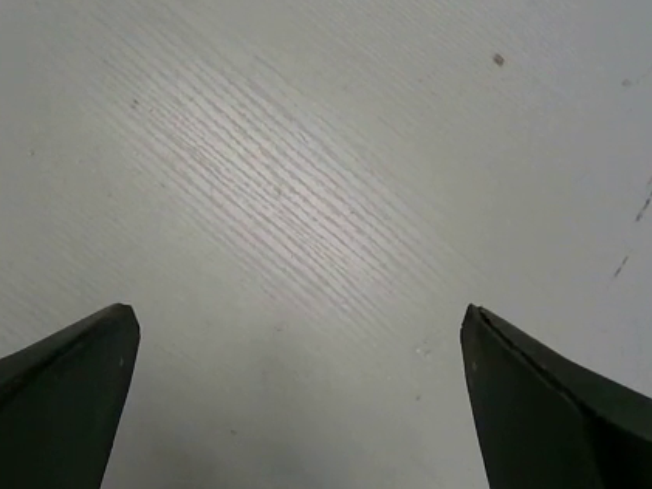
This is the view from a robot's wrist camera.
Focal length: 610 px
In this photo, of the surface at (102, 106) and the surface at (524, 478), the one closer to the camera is the surface at (524, 478).
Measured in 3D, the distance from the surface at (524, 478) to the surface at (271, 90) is 237 millimeters.
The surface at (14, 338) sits 276 millimeters from the camera.
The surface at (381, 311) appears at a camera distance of 300 millimeters.
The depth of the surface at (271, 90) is 302 millimeters.
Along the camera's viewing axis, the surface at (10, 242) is 279 millimeters out.
